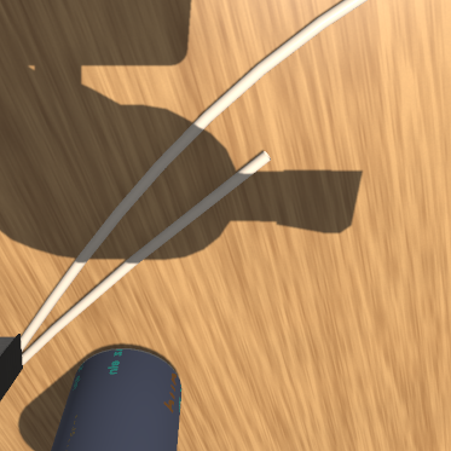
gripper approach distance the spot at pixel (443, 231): 4 inches
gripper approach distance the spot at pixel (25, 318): 4 inches
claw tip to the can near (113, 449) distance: 4 inches
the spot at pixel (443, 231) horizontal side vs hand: right
